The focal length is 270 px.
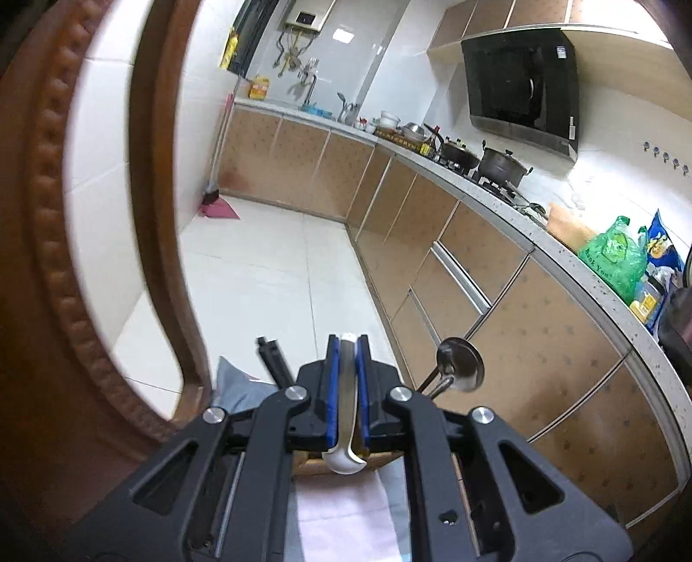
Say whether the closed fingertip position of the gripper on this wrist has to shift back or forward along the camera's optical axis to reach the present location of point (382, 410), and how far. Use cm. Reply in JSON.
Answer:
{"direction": "back", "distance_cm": 5.7}

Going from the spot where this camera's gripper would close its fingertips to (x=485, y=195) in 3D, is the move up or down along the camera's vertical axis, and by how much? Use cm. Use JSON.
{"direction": "up", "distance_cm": 30.0}

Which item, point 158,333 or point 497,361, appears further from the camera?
point 158,333

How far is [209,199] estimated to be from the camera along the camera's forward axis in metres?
1.508

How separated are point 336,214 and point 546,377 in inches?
76.92

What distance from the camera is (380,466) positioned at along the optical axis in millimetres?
316

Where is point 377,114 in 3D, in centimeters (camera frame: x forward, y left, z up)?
(189.0, -24.7, 130.8)

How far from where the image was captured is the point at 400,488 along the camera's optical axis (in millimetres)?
301

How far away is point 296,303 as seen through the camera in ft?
4.052

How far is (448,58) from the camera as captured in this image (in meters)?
1.506

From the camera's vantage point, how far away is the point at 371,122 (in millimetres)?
1890

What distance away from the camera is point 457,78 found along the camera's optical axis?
1599mm

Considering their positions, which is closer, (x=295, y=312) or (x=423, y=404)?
(x=423, y=404)

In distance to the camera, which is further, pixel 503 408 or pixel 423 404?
pixel 503 408

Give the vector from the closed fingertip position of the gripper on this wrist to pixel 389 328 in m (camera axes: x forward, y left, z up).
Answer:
(1.124, -0.200, -0.227)

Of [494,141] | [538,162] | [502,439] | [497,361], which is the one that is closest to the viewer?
[502,439]

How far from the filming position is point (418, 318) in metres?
1.048

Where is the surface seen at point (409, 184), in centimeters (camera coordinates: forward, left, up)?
(131.3, -32.5, 47.0)

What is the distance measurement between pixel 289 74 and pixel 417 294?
2.140 m

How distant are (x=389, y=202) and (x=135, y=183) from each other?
4.795 feet

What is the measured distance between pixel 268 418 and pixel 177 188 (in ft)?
4.421

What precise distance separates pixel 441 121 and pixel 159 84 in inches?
89.11

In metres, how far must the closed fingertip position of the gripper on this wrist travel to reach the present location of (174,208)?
0.173

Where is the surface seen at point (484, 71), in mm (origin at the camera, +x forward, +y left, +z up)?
(1123, -846, 1256)

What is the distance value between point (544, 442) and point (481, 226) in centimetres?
70.0

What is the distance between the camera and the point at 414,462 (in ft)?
0.163

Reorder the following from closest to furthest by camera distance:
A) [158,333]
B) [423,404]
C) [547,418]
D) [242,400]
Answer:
1. [423,404]
2. [242,400]
3. [547,418]
4. [158,333]
